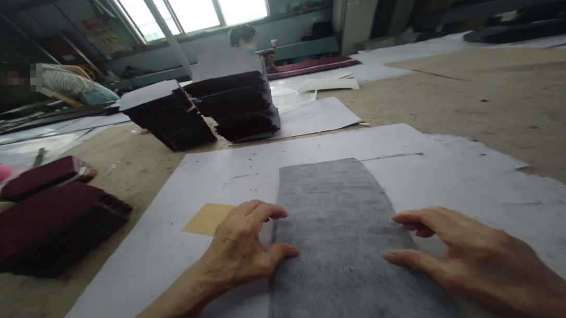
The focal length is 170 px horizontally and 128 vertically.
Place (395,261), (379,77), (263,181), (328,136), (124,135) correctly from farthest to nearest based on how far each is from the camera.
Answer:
1. (379,77)
2. (124,135)
3. (328,136)
4. (263,181)
5. (395,261)

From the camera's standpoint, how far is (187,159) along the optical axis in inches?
17.83

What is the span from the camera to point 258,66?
0.38 metres

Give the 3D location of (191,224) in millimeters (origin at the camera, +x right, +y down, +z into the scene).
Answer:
(-156, 150, 266)

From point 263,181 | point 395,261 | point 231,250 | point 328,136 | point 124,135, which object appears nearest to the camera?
point 231,250

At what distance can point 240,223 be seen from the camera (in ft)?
0.55

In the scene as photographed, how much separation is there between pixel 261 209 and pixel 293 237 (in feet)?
0.25

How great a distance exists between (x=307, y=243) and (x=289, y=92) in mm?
806

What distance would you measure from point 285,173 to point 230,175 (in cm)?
12.4

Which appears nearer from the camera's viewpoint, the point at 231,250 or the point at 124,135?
the point at 231,250

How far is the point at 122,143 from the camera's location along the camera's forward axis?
0.59 m

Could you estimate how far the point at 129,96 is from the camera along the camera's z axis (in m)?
0.40

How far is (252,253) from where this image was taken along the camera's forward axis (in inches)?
6.09

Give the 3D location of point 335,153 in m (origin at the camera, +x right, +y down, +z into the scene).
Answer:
(0.113, -0.013, 0.379)

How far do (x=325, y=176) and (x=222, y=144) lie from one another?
0.35m

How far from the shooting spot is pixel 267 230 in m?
0.23

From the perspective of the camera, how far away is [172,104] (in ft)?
1.28

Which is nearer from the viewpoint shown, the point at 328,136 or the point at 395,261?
the point at 395,261

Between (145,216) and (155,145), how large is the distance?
0.38 m

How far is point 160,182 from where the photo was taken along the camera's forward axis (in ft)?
1.25

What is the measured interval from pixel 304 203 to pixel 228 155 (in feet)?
0.91

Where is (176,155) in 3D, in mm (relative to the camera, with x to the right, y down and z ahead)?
(-323, -12, 483)
